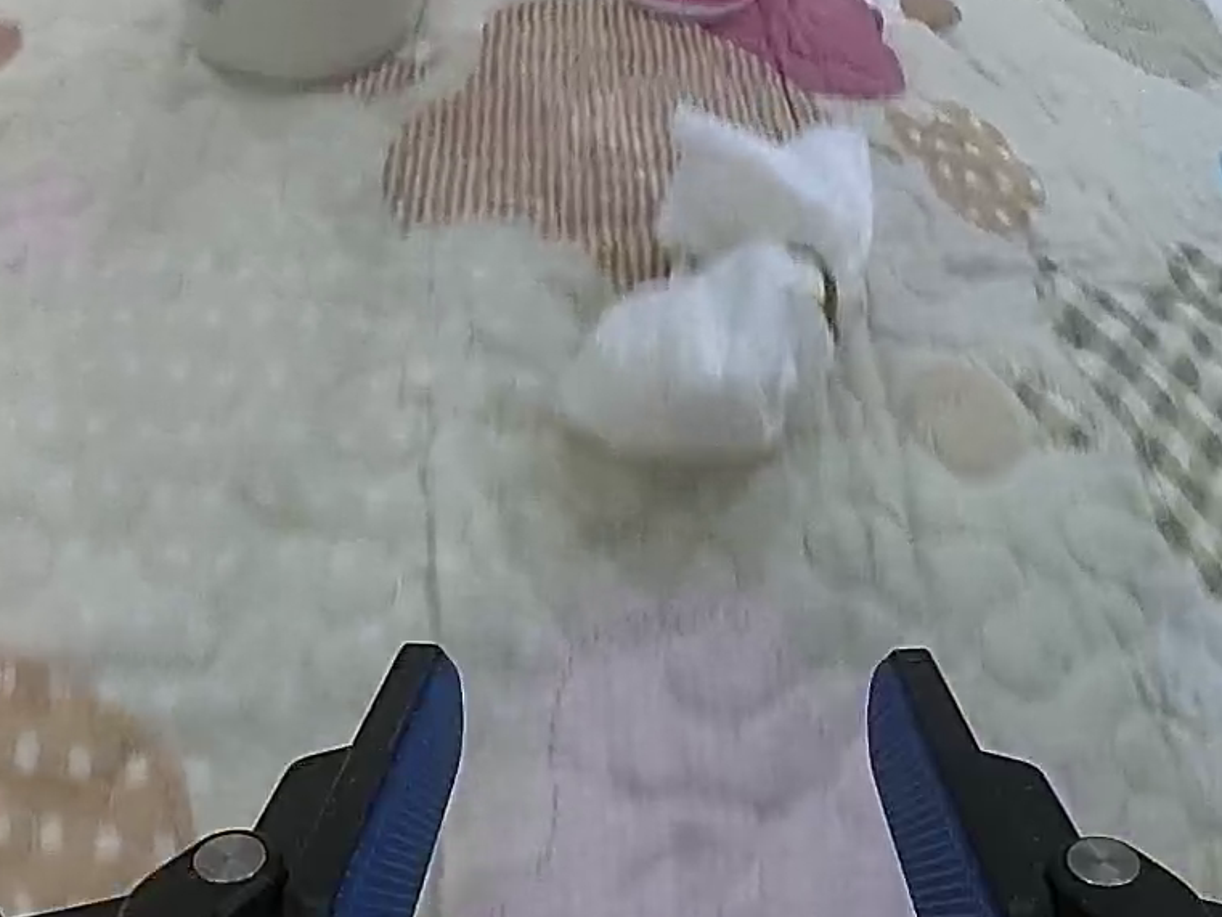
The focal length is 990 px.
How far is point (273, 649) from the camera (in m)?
0.16
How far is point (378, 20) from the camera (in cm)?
22.1
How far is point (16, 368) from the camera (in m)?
0.17
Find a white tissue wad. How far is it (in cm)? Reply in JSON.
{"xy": [697, 363], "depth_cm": 15.7}
